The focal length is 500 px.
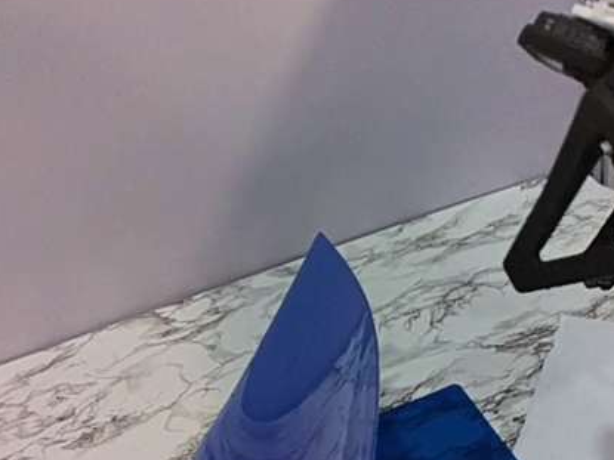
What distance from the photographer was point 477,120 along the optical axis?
27.37 inches

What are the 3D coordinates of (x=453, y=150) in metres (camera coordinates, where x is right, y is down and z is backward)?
(0.210, -0.117, -0.703)

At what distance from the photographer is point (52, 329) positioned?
0.634 m

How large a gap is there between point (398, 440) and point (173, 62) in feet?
1.535

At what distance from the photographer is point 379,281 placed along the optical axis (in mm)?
601

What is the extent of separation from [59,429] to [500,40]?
2.473 ft

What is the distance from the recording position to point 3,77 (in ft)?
1.658

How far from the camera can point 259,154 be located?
2.068 feet

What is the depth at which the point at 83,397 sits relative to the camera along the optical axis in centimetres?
52.5

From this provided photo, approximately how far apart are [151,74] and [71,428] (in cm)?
40.4

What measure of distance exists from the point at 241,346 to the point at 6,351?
1.216 ft

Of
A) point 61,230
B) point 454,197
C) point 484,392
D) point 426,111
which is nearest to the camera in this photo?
point 484,392

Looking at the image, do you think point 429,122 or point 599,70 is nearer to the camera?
point 599,70

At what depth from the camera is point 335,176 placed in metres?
0.670

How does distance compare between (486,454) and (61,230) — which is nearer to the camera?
(486,454)

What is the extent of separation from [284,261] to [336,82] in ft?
0.823

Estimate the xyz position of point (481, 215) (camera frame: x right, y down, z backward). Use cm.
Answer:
(24.8, -2.2, -68.9)

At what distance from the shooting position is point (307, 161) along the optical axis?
65.1 cm

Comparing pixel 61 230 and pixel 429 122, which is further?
pixel 429 122

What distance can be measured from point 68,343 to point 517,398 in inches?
22.17

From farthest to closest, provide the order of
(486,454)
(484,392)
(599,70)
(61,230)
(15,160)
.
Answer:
(61,230) > (15,160) > (484,392) > (486,454) > (599,70)

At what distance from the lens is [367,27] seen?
60.2 cm

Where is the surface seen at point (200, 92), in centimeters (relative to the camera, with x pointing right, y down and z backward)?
(-12.9, -16.3, -58.0)
